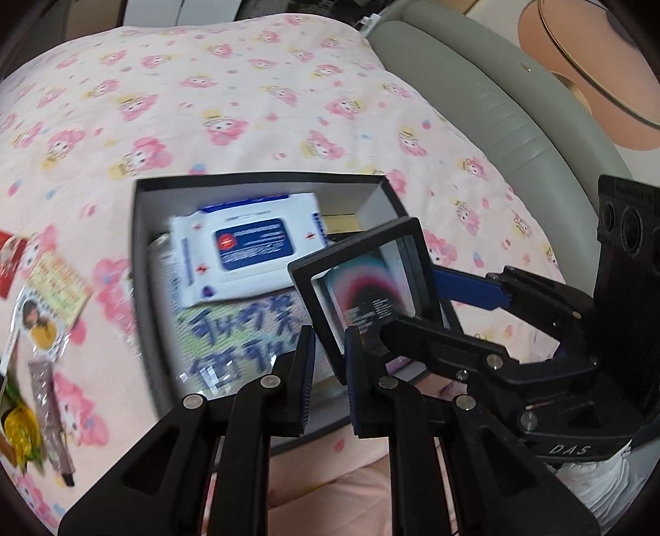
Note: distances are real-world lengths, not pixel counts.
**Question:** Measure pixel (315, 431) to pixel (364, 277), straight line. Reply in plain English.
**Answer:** Between pixel (315, 431) and pixel (364, 277), the distance is 119mm.

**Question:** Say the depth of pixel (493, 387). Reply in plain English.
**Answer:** The estimated depth of pixel (493, 387) from the camera is 67mm.

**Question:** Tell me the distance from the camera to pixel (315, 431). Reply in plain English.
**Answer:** From where the picture was taken, pixel (315, 431) is about 153mm away.

